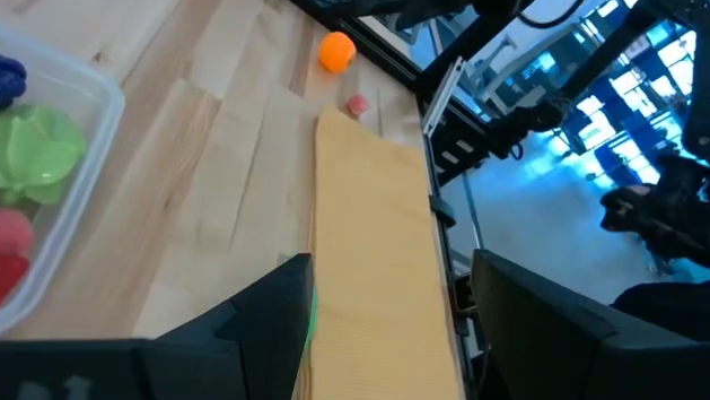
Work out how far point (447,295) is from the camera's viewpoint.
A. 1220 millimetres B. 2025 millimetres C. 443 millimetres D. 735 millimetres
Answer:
C
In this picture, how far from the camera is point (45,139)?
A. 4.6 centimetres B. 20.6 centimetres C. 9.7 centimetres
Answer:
B
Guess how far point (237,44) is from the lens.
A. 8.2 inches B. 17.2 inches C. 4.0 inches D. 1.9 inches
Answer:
B
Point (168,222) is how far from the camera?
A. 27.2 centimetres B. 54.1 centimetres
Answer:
A
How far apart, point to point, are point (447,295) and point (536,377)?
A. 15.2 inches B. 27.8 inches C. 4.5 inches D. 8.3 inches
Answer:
A
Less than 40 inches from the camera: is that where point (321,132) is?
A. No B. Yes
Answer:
B
